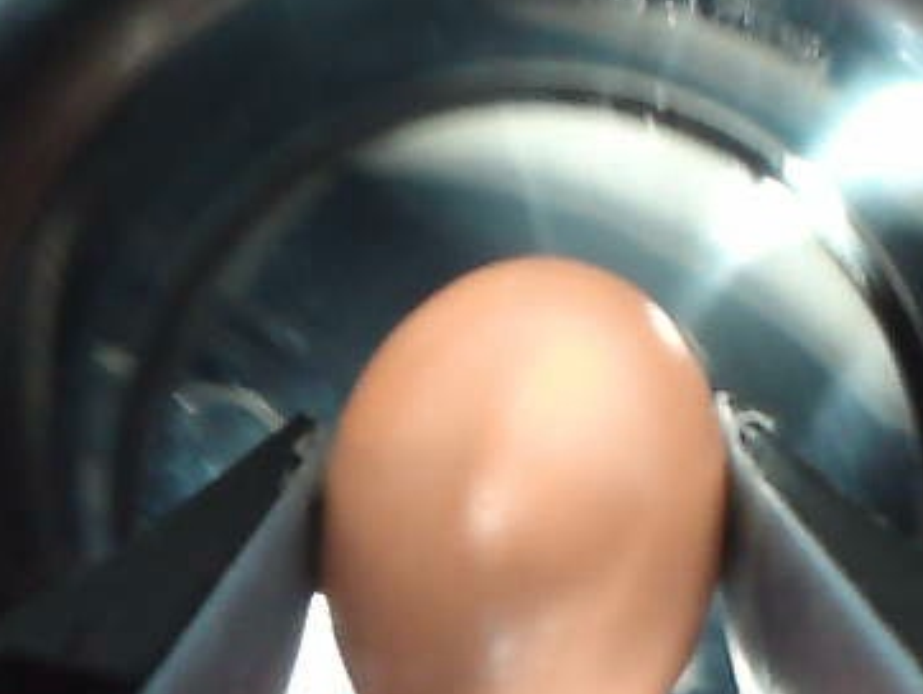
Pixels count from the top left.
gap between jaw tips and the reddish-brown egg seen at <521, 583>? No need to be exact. 21 mm
